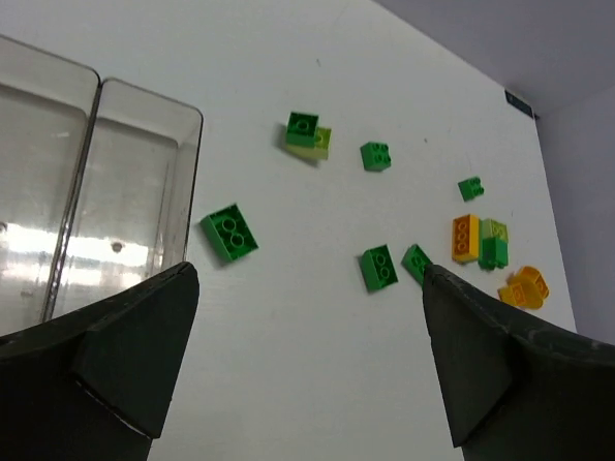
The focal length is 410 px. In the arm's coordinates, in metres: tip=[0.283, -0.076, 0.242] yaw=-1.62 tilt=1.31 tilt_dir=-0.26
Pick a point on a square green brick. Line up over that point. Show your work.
Square green brick: at (302, 127)
Spot straight below the gripper: (139, 328)
Error right in the image ≈ 0.126 m
Error up in the image ≈ 0.222 m
Image right, in the arm's axes = (cos(yaw), sin(yaw)) = (cos(-1.62), sin(-1.62)) = (-0.049, -0.999)
Image up, in the arm's axes = (-sin(yaw), cos(yaw)) = (0.999, -0.049)
Move = error right × image right + error up × image up = 0.126 × (-0.049, -0.999) + 0.222 × (0.999, -0.049) = (0.216, -0.137) m
New position = tip + move = (0.283, -0.076) + (0.216, -0.137) = (0.499, -0.213) m
Length of the move = √(0.216² + (-0.137)²) = 0.256 m
Lined up before the move (within 0.02 m)? 0.256 ≥ 0.02, so no
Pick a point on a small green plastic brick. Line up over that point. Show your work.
Small green plastic brick: at (225, 228)
Spot straight below the gripper: (139, 328)
Error right in the image ≈ 0.054 m
Error up in the image ≈ 0.091 m
Image right, in the arm's axes = (cos(yaw), sin(yaw)) = (cos(-1.62), sin(-1.62)) = (-0.049, -0.999)
Image up, in the arm's axes = (-sin(yaw), cos(yaw)) = (0.999, -0.049)
Move = error right × image right + error up × image up = 0.054 × (-0.049, -0.999) + 0.091 × (0.999, -0.049) = (0.088, -0.058) m
New position = tip + move = (0.283, -0.076) + (0.088, -0.058) = (0.371, -0.134) m
Length of the move = √(0.088² + (-0.058)²) = 0.105 m
Lined up before the move (within 0.02 m)? 0.105 ≥ 0.02, so no
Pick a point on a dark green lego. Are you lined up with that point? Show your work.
Dark green lego: at (375, 155)
Spot straight below the gripper: (139, 328)
Error right in the image ≈ 0.242 m
Error up in the image ≈ 0.230 m
Image right, in the arm's axes = (cos(yaw), sin(yaw)) = (cos(-1.62), sin(-1.62)) = (-0.049, -0.999)
Image up, in the arm's axes = (-sin(yaw), cos(yaw)) = (0.999, -0.049)
Move = error right × image right + error up × image up = 0.242 × (-0.049, -0.999) + 0.230 × (0.999, -0.049) = (0.218, -0.253) m
New position = tip + move = (0.283, -0.076) + (0.218, -0.253) = (0.501, -0.329) m
Length of the move = √(0.218² + (-0.253)²) = 0.334 m
Lined up (within 0.02 m)? 0.334 ≥ 0.02, so no
